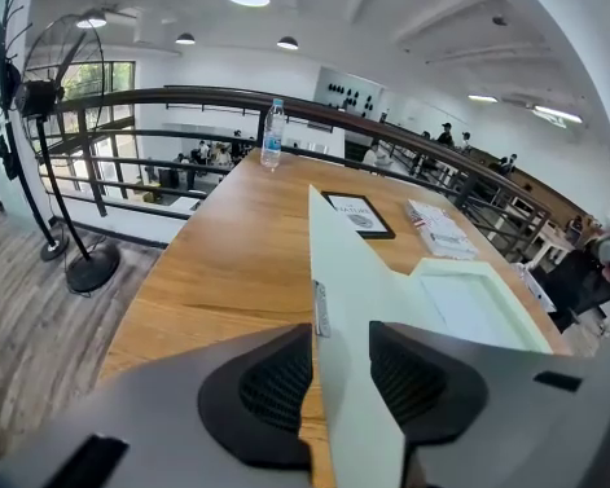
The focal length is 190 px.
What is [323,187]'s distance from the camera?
0.618 m

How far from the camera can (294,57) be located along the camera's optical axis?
13.886ft

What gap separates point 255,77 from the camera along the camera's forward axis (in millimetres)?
4600

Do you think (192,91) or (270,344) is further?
(192,91)

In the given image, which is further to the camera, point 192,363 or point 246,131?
point 246,131

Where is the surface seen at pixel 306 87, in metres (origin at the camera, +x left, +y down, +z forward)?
(0.125, -4.685, 4.862)

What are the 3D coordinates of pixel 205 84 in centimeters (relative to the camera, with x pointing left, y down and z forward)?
(322.4, -468.9, 464.5)

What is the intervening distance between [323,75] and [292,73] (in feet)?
3.167

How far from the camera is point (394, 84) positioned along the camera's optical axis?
14.597 feet

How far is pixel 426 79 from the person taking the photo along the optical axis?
4.031 metres

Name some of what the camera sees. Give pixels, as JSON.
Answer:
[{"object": "water bottle", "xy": [271, 135]}]

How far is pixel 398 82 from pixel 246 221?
6903mm

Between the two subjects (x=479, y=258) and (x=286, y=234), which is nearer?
(x=286, y=234)

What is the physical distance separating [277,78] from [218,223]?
6439 millimetres

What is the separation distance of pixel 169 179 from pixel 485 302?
5635 mm

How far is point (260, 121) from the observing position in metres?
0.843

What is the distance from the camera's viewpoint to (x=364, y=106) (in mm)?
5253

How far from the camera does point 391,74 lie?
4.227 m
